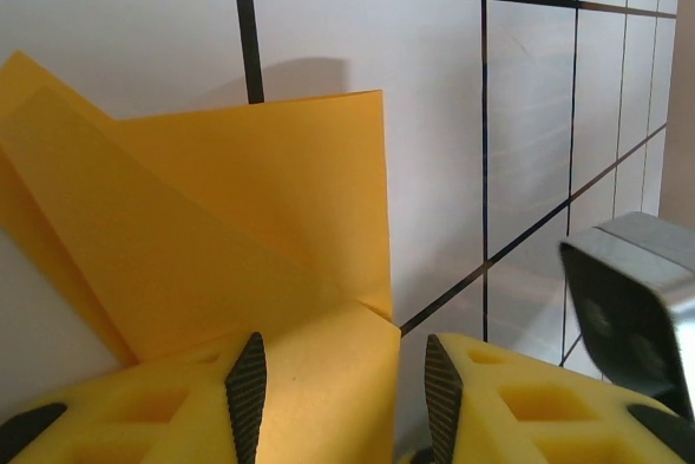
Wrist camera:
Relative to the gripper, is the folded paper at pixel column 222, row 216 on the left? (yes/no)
yes
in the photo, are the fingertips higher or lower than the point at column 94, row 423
higher
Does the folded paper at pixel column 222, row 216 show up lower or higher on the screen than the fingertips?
higher
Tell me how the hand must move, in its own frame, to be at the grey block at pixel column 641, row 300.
right by 2.5 inches, up by 0.2 inches, forward by 0.3 inches
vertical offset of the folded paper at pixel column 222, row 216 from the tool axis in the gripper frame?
up by 1.1 inches
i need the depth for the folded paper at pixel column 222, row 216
3.4 inches
